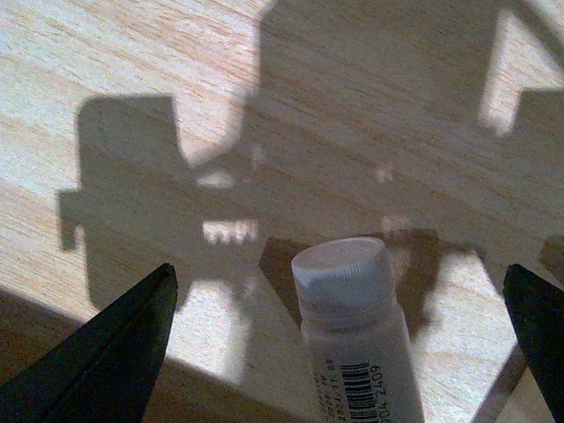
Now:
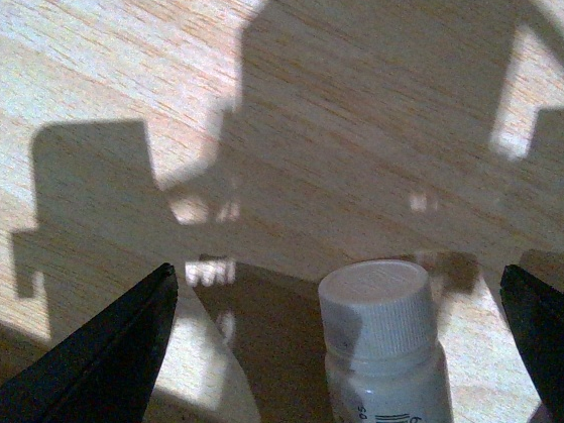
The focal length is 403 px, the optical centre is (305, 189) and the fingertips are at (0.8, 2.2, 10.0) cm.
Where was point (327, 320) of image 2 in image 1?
[298, 286]
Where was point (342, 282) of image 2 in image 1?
[311, 255]
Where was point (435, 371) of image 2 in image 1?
[391, 328]
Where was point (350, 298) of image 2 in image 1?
[313, 266]
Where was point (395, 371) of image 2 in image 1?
[354, 326]
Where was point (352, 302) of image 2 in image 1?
[314, 269]
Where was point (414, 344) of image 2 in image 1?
[369, 304]
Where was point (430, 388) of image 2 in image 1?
[387, 343]
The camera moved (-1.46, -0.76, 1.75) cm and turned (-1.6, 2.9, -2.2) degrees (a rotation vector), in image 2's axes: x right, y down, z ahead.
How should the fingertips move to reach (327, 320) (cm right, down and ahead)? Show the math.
Match in image 1: (298, 286)
Lens distortion: small
Corrected for the turn = (298, 286) rotated by (1.6, -2.9, 2.2) degrees = (274, 274)
Shift in x = 274 - 327 = -53 px
Pixels from centre = 274 - 305 = -31 px
Depth = (focal length · move right - pixels from centre · move ahead) / shift = (403 · (-1.46) - (-31) · 1.75) / (-53) = (-588.38 - (-54.25)) / (-53) = -534.13 / (-53) = 10.1 cm
Right of the camera = (x - centre x) · depth / focal length = (327 - 305) · 10.1 / 403 = 0.6 cm
Down from the camera = (y - centre y) · depth / focal length = (320 - 189) · 10.1 / 403 = 3.3 cm
Offset = (right, down, depth) - fingertips = (0.6, 3.3, 10.1) - (0.8, 2.2, 10.0) = (-0.2, 1.1, 0.1) cm
Would closing now pinch that exact spot? yes
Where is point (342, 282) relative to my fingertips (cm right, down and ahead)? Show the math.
Match in image 1: (311, 255)
Lens distortion: small
Corrected for the turn = (311, 255) rotated by (1.6, -2.9, 2.2) degrees = (288, 243)
Shift in x = 288 - 342 = -54 px
Pixels from centre = 288 - 305 = -17 px
Depth = (focal length · move right - pixels from centre · move ahead) / shift = (403 · (-1.46) - (-17) · 1.75) / (-54) = (-588.38 - (-29.75)) / (-54) = -558.63 / (-54) = 10.3 cm
Right of the camera = (x - centre x) · depth / focal length = (342 - 305) · 10.3 / 403 = 0.9 cm
Down from the camera = (y - centre y) · depth / focal length = (282 - 189) · 10.3 / 403 = 2.4 cm
Offset = (right, down, depth) - fingertips = (0.9, 2.4, 10.3) - (0.8, 2.2, 10.0) = (0.1, 0.2, 0.3) cm
Would closing now pinch that exact spot? yes
